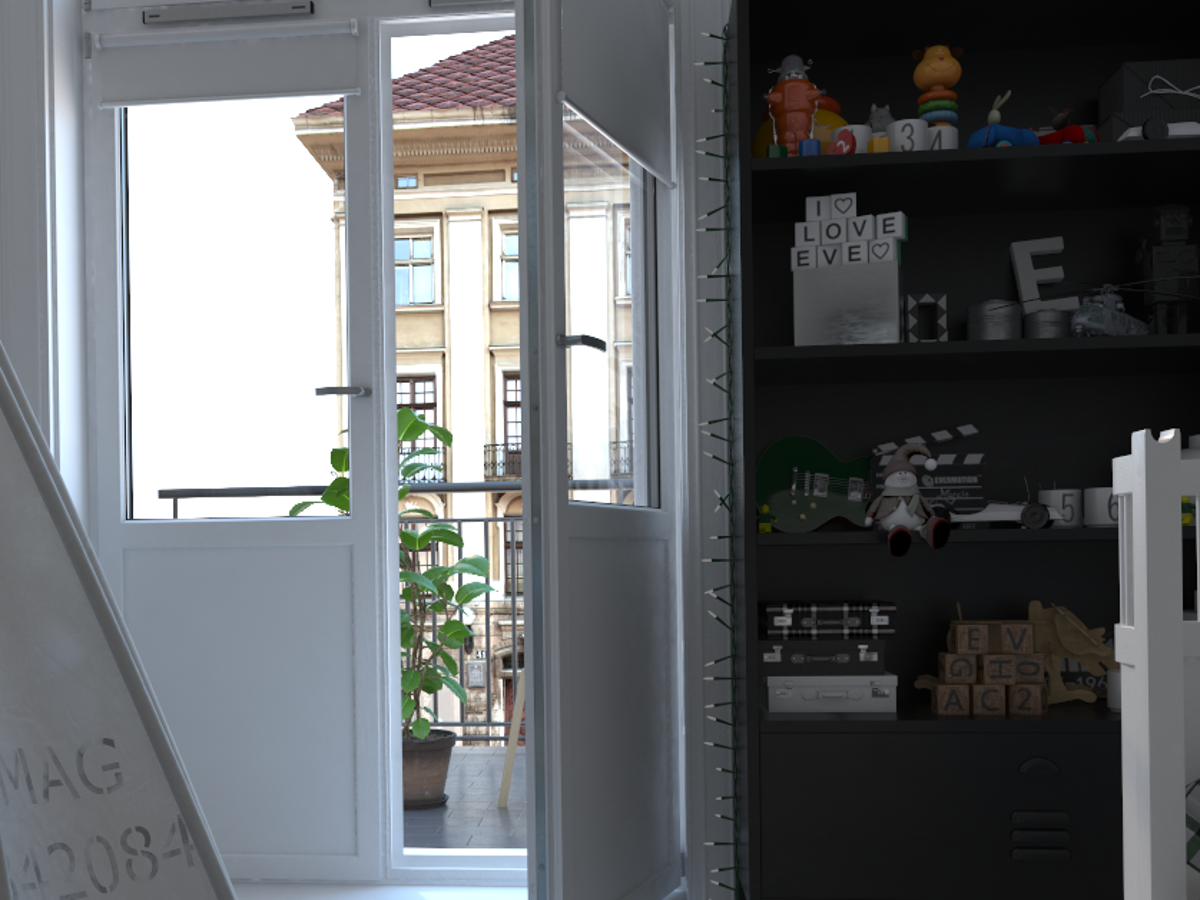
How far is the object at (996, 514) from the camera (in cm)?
212.8
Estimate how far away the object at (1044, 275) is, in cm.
230.4
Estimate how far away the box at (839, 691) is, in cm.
222.8
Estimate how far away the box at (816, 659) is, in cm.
223.0
